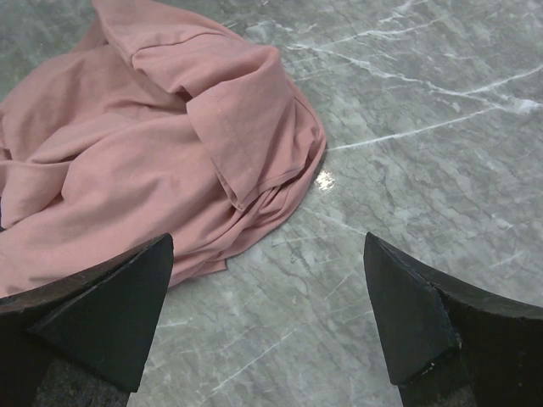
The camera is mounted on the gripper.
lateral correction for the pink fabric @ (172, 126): Left
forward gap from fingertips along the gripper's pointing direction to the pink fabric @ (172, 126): 4.8 in
